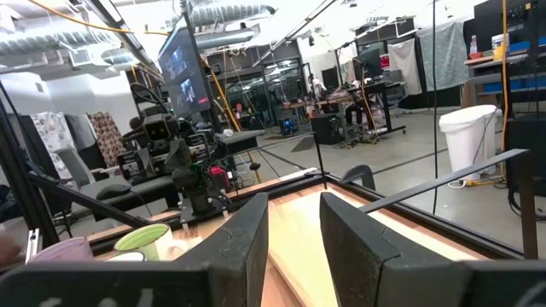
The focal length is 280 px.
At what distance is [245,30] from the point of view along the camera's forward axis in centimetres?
494.2

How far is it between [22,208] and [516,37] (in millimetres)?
3665

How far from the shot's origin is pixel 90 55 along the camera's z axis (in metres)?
4.41

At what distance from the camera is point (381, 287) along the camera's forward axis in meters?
0.06

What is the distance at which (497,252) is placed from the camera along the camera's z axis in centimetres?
36.7

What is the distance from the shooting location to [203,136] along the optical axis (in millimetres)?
616

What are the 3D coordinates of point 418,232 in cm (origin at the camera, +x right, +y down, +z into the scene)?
(24.8, 13.1, 46.1)

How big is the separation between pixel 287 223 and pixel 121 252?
0.28 metres

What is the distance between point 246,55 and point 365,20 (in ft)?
7.56

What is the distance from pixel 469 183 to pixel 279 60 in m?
3.90

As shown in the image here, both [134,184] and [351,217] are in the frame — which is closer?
[351,217]

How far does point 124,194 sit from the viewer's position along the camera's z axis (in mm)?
965

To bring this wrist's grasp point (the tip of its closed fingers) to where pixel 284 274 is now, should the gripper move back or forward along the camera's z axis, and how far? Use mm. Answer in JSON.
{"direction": "forward", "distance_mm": 270}

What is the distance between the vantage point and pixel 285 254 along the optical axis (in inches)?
16.82

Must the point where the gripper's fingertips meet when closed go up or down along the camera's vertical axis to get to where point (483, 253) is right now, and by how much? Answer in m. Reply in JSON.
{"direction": "down", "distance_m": 0.120}

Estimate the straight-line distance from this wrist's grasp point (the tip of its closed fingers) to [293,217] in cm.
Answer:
46.4

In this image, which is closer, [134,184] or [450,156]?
[134,184]

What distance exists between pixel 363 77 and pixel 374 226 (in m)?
4.34

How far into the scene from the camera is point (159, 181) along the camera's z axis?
3.422 feet

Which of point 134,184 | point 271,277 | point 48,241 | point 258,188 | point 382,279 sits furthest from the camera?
point 134,184

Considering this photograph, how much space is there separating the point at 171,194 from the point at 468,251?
926mm

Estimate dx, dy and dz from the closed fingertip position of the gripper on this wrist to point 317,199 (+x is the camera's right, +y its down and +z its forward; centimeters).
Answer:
(9.6, 8.3, 52.3)

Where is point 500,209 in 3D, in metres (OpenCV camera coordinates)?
(1.517, 0.362, 1.807)

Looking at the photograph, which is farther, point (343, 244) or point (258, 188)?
point (258, 188)

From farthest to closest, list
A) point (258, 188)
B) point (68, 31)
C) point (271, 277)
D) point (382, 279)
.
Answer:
point (68, 31)
point (258, 188)
point (271, 277)
point (382, 279)

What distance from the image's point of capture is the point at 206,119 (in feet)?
4.21

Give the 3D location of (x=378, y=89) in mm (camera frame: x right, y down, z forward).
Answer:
(1579, -969, 4058)
